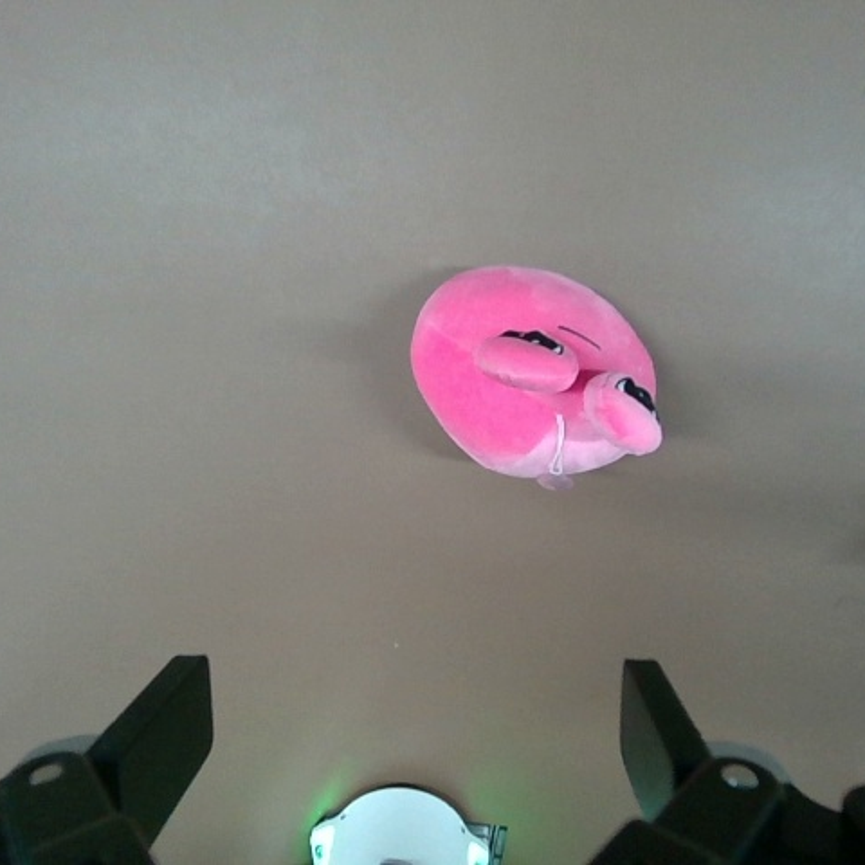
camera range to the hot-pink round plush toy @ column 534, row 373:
402mm
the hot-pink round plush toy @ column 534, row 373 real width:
156mm
